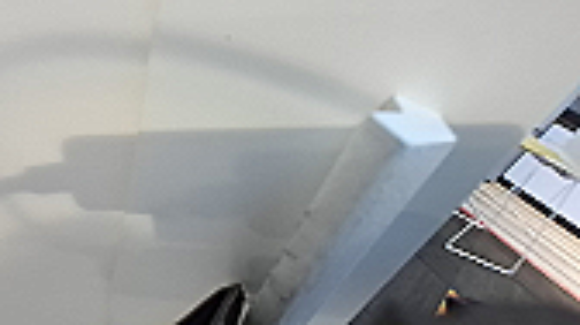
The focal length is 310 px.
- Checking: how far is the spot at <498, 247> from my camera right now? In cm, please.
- About 236.8 cm.
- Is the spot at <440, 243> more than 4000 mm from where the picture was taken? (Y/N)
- N.
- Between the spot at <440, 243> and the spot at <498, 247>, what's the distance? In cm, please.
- About 68.0 cm.
